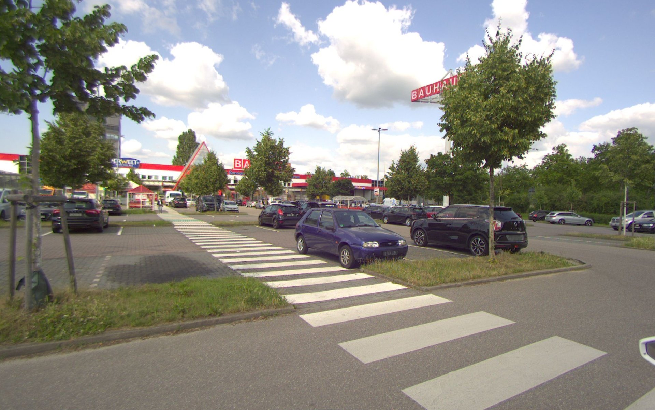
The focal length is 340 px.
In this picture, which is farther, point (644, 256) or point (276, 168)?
point (276, 168)

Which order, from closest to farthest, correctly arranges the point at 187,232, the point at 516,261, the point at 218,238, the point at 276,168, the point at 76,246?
the point at 516,261 < the point at 76,246 < the point at 218,238 < the point at 187,232 < the point at 276,168

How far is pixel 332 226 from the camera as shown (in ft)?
28.0

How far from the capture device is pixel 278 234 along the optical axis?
15124 mm

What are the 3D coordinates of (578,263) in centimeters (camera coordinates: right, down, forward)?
(654, 141, 886)

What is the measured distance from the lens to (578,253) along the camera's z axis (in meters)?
11.0

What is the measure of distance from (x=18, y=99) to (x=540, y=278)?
29.4ft

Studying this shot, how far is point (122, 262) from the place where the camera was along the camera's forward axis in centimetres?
769

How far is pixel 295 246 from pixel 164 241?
4601mm

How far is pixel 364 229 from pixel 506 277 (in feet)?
10.5

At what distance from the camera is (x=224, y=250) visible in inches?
399

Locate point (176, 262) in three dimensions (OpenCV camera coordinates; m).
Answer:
(-3.59, 1.25, 7.88)

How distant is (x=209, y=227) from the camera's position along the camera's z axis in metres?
18.0

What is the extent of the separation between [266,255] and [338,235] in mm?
2224

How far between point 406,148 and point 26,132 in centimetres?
2787

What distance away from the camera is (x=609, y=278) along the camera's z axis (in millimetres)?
7194

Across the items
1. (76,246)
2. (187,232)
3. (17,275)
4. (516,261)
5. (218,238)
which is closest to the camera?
(17,275)

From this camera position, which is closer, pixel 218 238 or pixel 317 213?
pixel 317 213

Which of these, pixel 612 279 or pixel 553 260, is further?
pixel 553 260

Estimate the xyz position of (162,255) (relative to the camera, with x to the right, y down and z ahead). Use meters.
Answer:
(-4.40, 1.19, 8.81)

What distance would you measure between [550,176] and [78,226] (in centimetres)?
7382

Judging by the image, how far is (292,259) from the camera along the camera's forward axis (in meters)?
8.53

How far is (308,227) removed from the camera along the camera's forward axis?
957 centimetres
